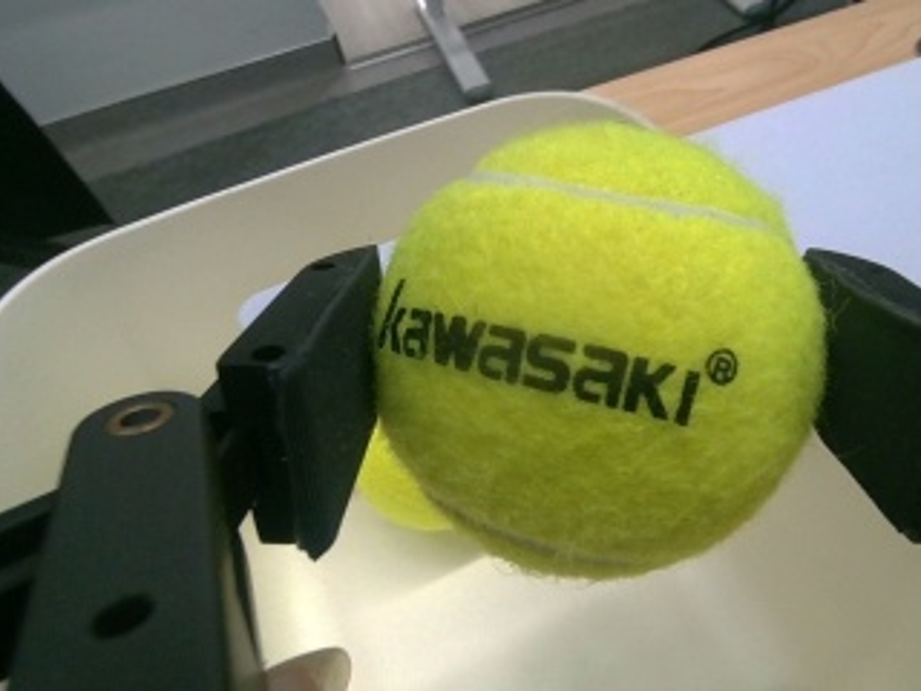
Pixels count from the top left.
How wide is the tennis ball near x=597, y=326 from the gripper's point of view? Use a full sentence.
The real-world width of the tennis ball near x=597, y=326 is close to 2.7 inches.
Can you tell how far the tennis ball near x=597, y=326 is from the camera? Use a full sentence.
The photo places the tennis ball near x=597, y=326 at a depth of 3.3 inches.
